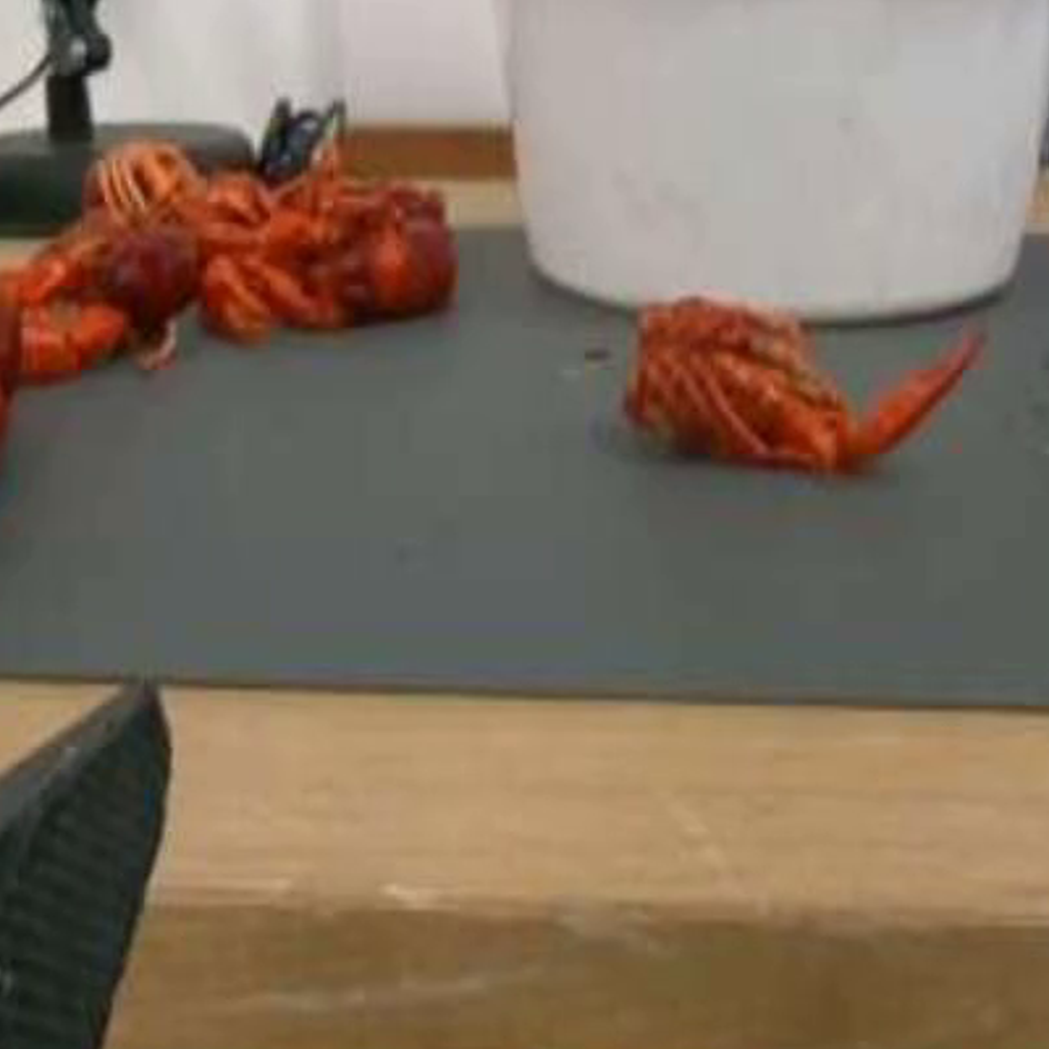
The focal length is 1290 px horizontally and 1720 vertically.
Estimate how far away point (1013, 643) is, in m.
0.226
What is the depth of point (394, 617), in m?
0.238
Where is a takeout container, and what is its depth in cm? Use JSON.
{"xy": [798, 129], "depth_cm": 39.0}
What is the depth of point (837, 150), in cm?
39.3
